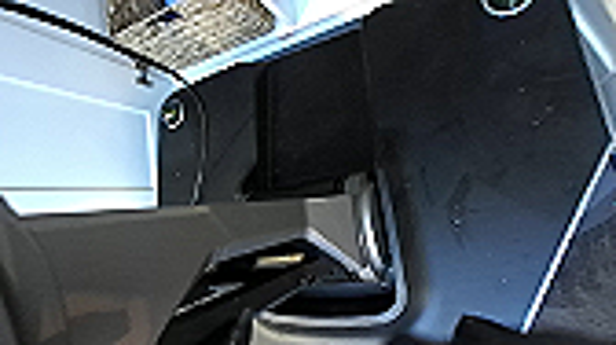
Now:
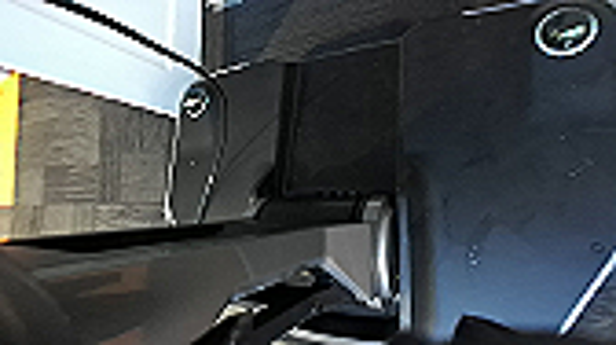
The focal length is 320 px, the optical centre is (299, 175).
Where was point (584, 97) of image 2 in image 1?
[536, 49]
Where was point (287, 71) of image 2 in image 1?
[258, 71]
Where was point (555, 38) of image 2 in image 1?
[500, 0]
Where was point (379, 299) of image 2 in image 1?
[371, 269]
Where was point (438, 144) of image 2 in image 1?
[408, 116]
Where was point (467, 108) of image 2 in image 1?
[430, 77]
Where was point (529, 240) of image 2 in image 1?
[506, 192]
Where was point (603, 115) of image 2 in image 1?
[555, 64]
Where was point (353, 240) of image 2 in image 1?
[336, 210]
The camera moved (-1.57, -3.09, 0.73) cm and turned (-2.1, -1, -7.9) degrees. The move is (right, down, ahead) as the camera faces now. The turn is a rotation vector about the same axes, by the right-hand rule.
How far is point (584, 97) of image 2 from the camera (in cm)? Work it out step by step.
In image 1: (536, 49)
Lens distortion: small
Corrected for the turn = (536, 49) rotated by (2.1, 1, 7.9) degrees = (564, 69)
Shift in y = 69 - 97 = -28 px
Pixels from centre = 69 - 175 = -106 px
Depth = (focal length * move down - pixels from centre * move ahead) / shift = (320 * (-3.09) - (-106) * 0.73) / (-28) = (-988.8 - (-77.38)) / (-28) = -911.42 / (-28) = 32.6 cm
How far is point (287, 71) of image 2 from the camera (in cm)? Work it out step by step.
In image 1: (258, 71)
Lens distortion: small
Corrected for the turn = (258, 71) rotated by (2.1, 1, 7.9) degrees = (279, 54)
Shift in y = 54 - 71 = -17 px
Pixels from centre = 54 - 175 = -121 px
Depth = (focal length * move down - pixels from centre * move ahead) / shift = (320 * (-3.09) - (-121) * 0.73) / (-17) = (-988.8 - (-88.33)) / (-17) = -900.47 / (-17) = 53.0 cm
